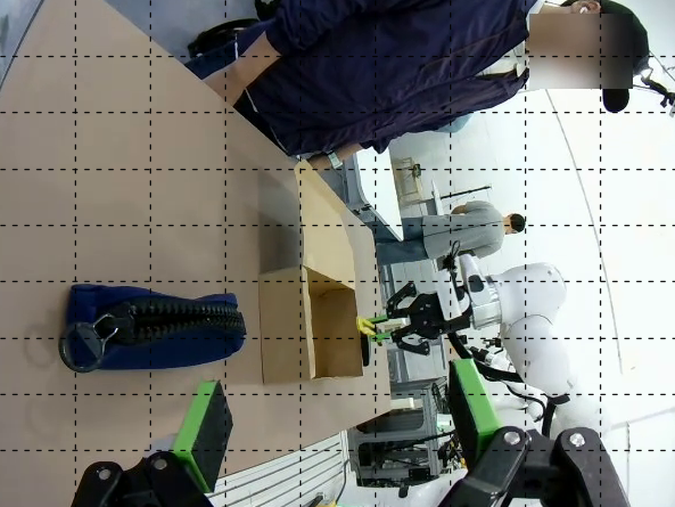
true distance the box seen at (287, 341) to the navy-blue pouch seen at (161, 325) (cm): 31.0
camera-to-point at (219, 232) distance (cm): 59.8
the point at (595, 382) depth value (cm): 345.5
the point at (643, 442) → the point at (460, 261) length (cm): 409.7
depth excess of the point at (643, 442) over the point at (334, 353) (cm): 214.1
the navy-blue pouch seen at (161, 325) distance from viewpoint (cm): 34.0
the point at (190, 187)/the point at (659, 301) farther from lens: point at (659, 301)
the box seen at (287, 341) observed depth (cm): 63.1
